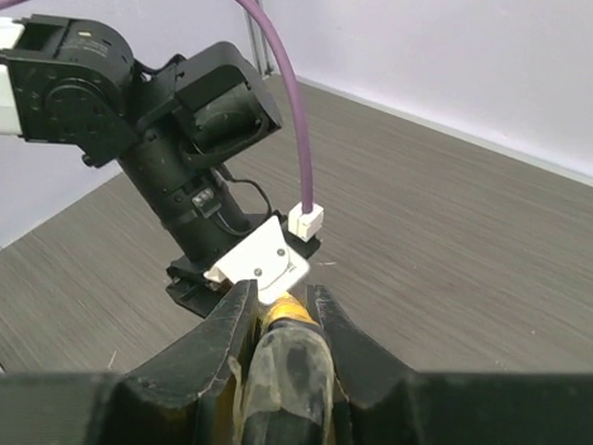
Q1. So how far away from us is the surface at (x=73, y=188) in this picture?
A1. 874 mm.

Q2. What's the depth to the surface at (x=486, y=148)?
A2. Around 770 mm.

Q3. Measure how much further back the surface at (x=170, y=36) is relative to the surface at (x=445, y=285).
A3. 281 mm, approximately.

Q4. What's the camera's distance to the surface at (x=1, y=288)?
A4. The surface at (x=1, y=288) sits about 696 mm away.

